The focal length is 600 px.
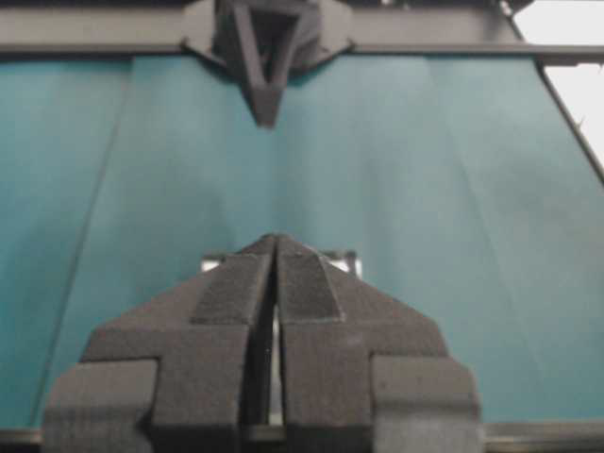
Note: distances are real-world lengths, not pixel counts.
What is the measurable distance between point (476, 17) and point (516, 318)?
0.511m

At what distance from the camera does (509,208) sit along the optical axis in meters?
0.535

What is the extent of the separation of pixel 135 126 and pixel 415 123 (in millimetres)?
281

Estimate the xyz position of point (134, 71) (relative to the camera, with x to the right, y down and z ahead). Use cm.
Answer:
(-17.5, -17.0, 67.2)

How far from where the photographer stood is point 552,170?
0.577m

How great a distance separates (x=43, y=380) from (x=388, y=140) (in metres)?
0.372

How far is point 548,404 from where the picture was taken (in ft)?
1.299

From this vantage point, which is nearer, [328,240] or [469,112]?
[328,240]

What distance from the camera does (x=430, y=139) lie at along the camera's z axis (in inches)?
23.29

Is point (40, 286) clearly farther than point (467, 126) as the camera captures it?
No

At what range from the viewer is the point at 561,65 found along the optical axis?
0.757 meters

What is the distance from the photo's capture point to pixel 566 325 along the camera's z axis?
1.463 feet

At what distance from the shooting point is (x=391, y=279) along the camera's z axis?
0.451 metres

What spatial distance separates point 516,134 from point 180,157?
34.1cm

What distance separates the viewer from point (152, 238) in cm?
47.0

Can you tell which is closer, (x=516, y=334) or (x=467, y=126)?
(x=516, y=334)

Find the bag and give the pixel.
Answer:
[340, 258]

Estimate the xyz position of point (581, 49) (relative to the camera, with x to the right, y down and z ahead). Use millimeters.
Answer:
(368, -219, 754)
